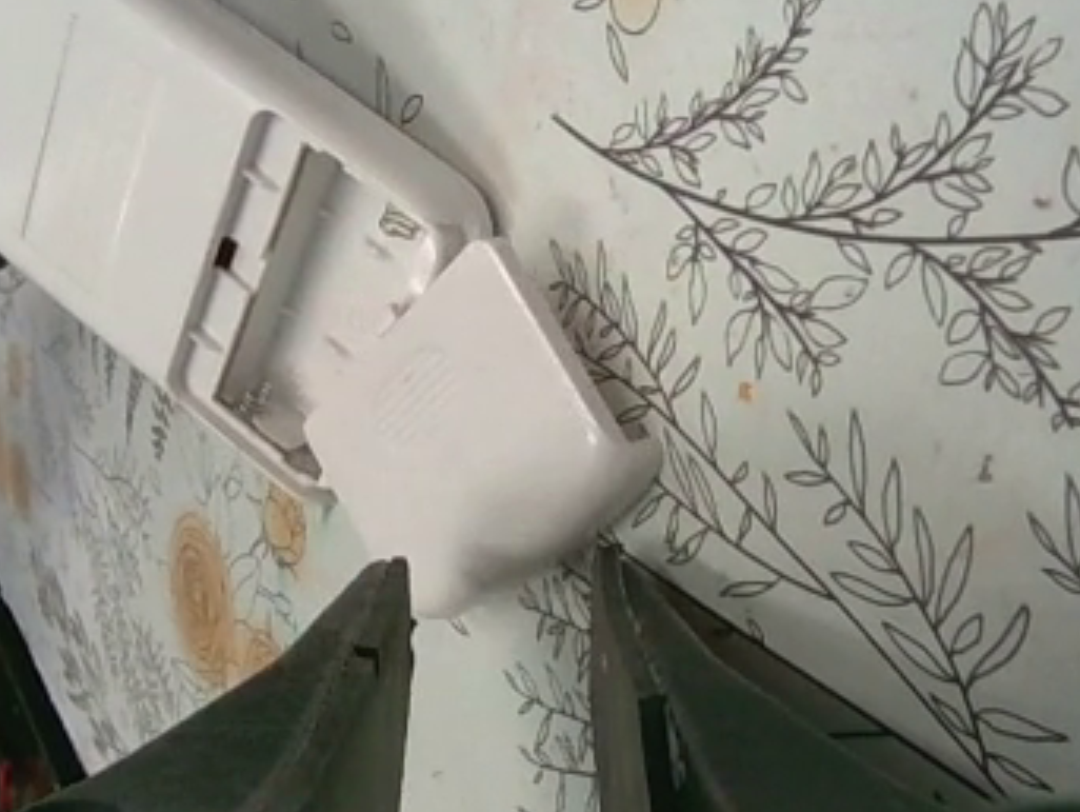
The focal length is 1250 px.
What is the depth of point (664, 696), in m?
0.10
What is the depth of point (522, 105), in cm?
16.0
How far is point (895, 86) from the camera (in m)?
0.11
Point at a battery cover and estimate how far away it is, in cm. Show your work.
Pixel: (465, 434)
Opposite edges: (385, 333), (561, 560)
Size in pixels = √((561 - 385)² + (560 - 333)²) = 287 px
Real size ≈ 3.8 cm
Depth = focal length · real size / size in pixels = 1250 · 3.8 / 287 = 16.6 cm
